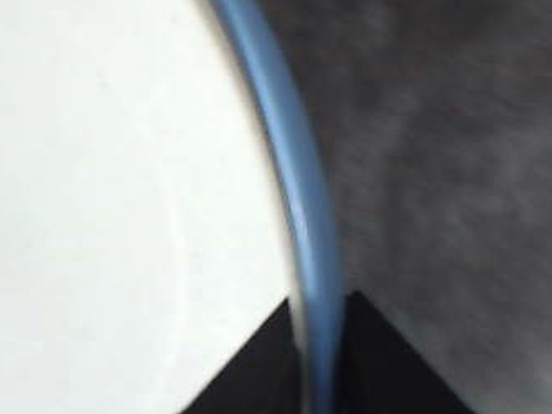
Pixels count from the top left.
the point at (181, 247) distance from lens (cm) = 15.8
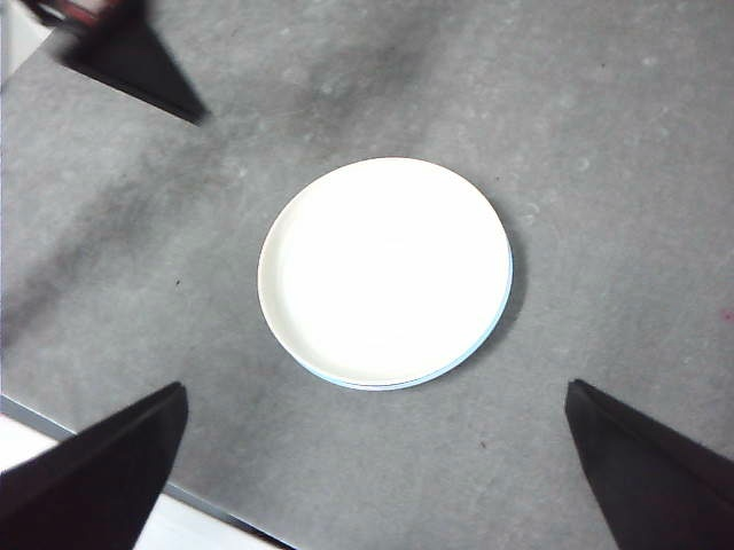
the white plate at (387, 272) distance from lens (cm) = 44.0
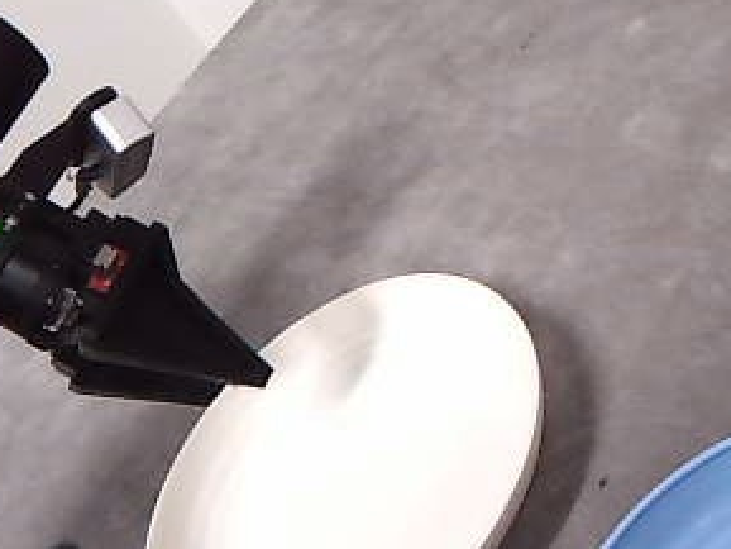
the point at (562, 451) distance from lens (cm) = 44.8
